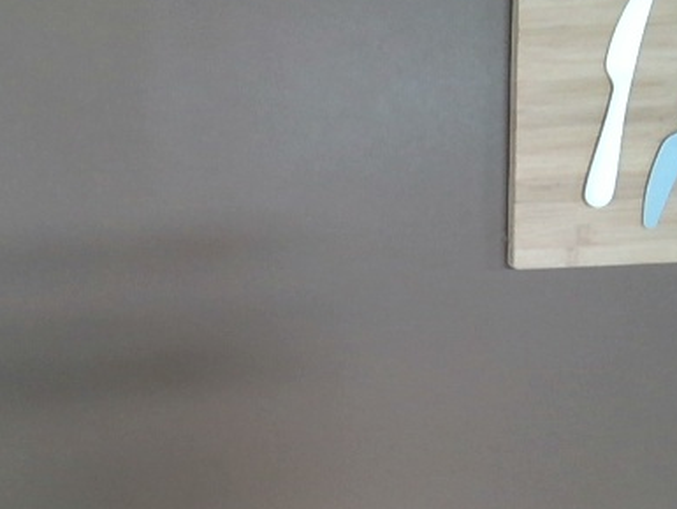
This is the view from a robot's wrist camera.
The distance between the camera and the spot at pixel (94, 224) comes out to 55.8 centimetres.
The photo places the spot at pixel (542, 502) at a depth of 62.1 centimetres.
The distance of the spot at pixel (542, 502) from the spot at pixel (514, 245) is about 24.3 centimetres.
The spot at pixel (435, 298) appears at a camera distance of 58.8 centimetres.
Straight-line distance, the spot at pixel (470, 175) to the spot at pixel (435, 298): 10.6 centimetres.
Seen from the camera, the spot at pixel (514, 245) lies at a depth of 57.2 centimetres.
